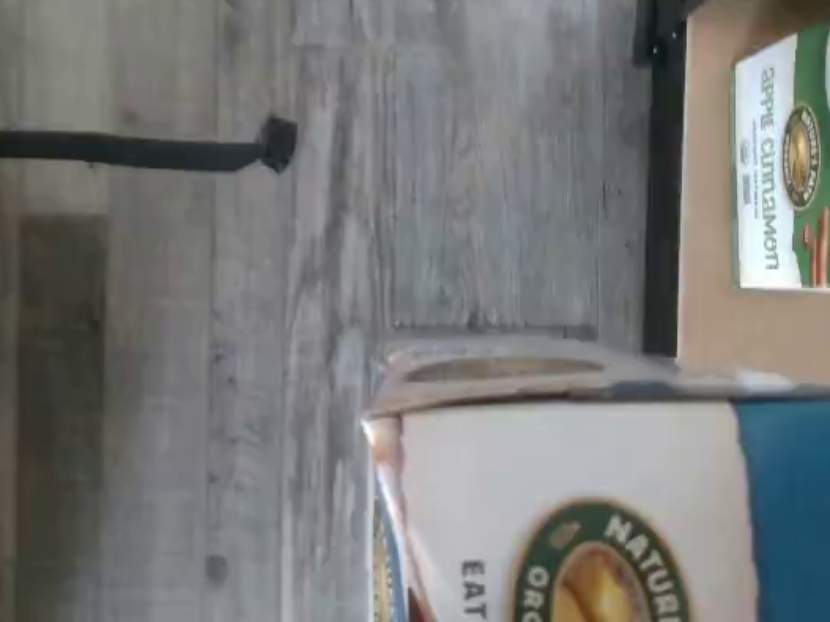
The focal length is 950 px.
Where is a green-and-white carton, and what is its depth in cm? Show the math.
Location: (810, 156)
Endpoints: (811, 29), (811, 287)
Apparent size = 287 − 29 = 258 px
Real size ≈ 12.0 cm
Distance = focal length × real size / apparent size = 950 × 12.0 / 258 = 44.2 cm
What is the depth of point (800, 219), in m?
0.454
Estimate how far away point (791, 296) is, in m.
0.536
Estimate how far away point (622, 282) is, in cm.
61.4
